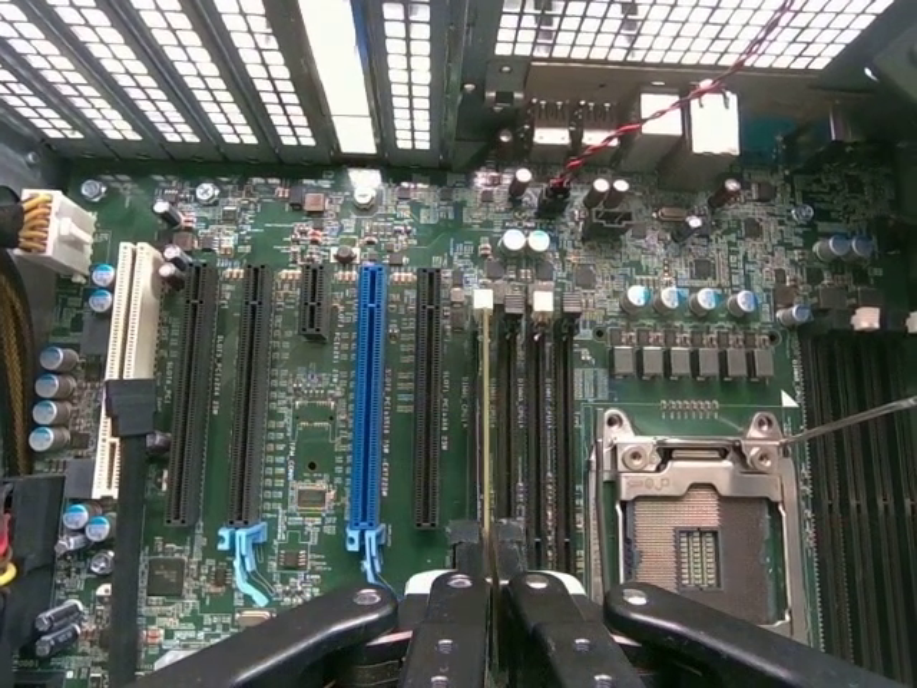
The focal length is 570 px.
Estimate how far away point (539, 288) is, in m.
0.204
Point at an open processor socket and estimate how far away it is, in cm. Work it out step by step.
Position in the image: (701, 533)
Endpoints: (616, 532), (798, 518)
Span in pixels = √((798 - 616)² + (532 - 518)²) = 183 px
Physical span ≈ 6.6 cm
Distance from the camera = focal length · physical span / span in pixels = 570 · 6.6 / 183 = 20.6 cm
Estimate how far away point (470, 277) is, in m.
0.210
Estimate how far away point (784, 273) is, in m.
0.215
